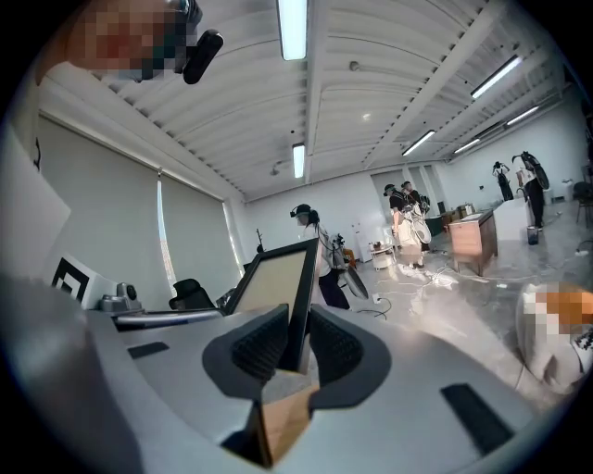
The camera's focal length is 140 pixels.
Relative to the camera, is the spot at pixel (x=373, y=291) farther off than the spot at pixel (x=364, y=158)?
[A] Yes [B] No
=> [B] No
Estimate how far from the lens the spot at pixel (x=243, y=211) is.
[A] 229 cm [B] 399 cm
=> [B] 399 cm
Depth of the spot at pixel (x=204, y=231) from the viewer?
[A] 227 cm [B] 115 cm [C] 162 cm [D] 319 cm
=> [A] 227 cm
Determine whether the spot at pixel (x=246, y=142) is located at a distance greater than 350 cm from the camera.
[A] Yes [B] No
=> [B] No
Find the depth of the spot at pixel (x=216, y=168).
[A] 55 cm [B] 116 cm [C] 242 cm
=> [C] 242 cm
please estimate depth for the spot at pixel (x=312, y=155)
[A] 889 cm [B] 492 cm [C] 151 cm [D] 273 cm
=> [D] 273 cm
